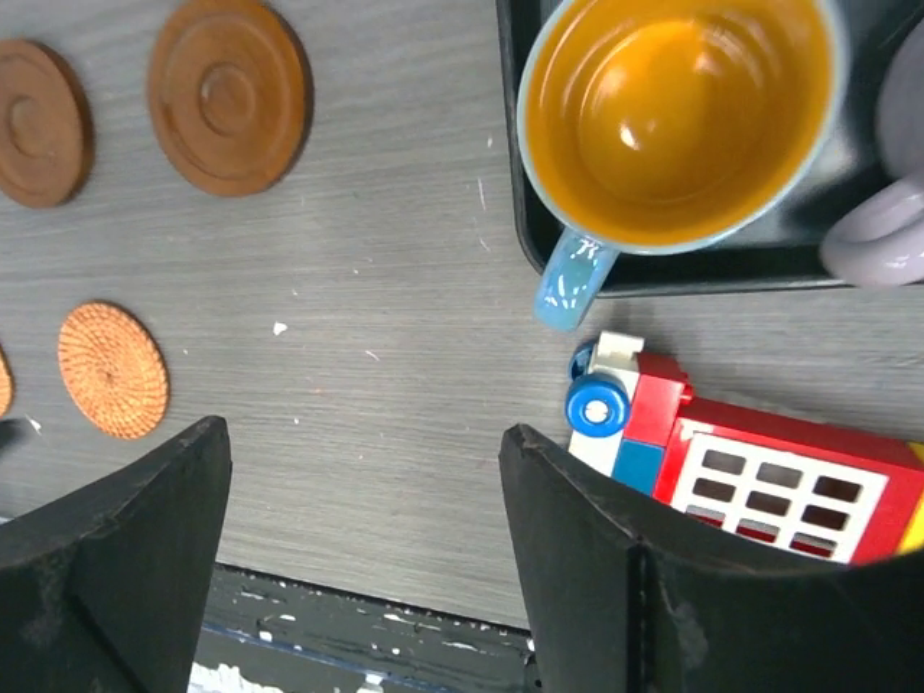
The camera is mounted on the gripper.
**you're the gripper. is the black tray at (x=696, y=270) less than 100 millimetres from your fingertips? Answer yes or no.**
no

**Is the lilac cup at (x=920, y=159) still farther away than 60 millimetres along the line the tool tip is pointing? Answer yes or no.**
yes

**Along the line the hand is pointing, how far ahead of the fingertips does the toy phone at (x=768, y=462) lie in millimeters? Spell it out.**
fifty-one millimetres

